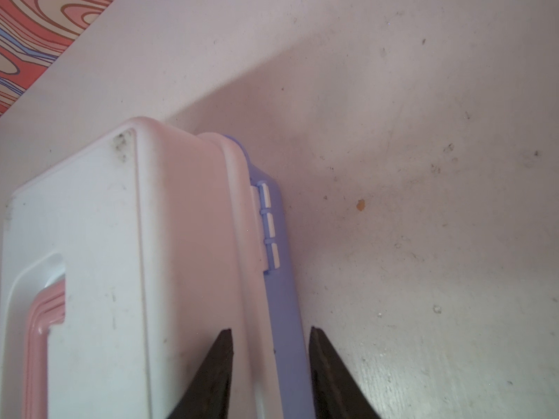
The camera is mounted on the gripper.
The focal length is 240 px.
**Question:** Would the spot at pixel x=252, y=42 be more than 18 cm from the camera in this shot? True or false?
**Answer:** true

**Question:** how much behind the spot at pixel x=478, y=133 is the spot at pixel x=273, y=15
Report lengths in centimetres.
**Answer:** 7.1 cm

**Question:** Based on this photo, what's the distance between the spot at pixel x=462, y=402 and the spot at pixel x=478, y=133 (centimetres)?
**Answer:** 15.3 cm

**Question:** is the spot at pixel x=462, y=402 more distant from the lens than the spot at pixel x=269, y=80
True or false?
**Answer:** false

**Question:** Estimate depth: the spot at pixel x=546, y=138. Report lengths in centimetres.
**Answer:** 14.2 cm

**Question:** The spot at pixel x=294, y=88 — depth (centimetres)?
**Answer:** 20.9 cm

